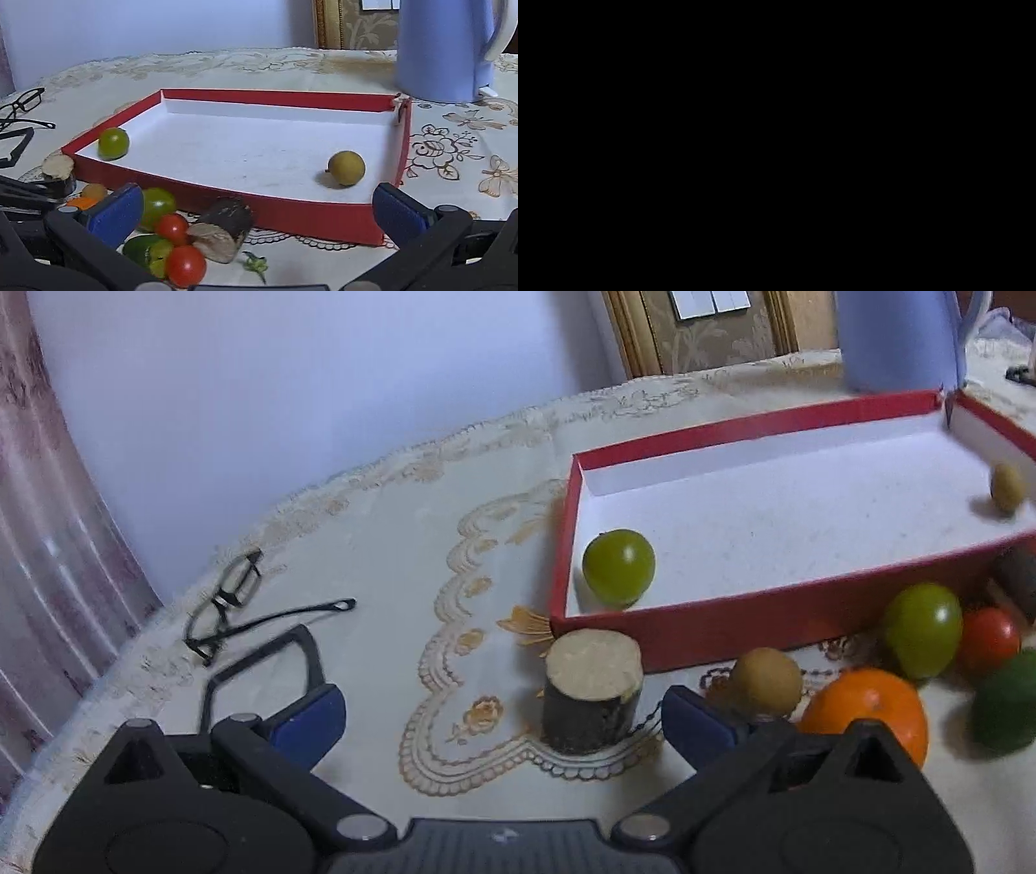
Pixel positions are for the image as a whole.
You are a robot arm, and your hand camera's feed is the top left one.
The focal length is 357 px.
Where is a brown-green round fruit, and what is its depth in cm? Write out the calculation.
Location: (346, 168)
Opposite edges: (333, 154), (360, 181)
Size in pixels = sqrt((360 - 333)^2 + (181 - 154)^2) = 38 px
Real size: about 3.1 cm
Distance = focal length * real size / size in pixels = 357 * 3.1 / 38 = 29.1 cm
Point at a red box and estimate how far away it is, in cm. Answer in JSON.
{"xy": [296, 212], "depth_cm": 22.3}
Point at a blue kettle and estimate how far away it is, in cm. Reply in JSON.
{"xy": [446, 12], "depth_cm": 38.9}
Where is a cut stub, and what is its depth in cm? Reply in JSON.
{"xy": [222, 234], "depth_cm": 21.1}
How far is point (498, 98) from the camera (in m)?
0.412
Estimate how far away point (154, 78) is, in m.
0.660
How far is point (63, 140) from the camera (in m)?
0.433
